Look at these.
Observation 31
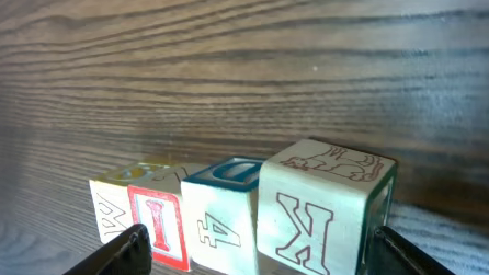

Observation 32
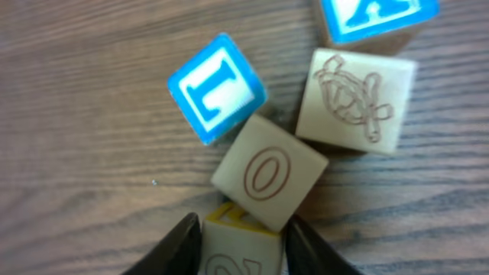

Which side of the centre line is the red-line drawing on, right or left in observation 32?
Right.
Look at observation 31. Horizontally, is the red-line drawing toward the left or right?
Right.
